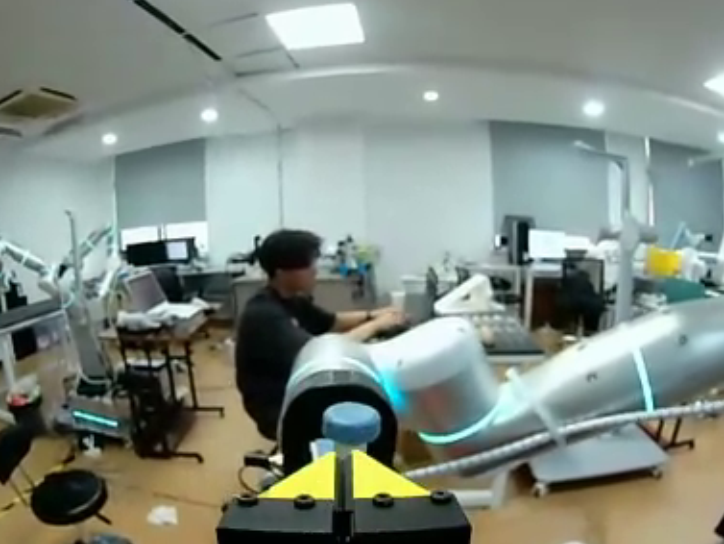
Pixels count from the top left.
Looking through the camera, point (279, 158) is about 5.0 m away.
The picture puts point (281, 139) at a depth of 5.0 m.
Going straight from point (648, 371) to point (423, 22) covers 2.8 m.
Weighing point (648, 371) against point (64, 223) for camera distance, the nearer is point (648, 371).
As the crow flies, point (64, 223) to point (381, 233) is 4.2 m.
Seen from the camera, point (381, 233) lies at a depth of 5.0 m.
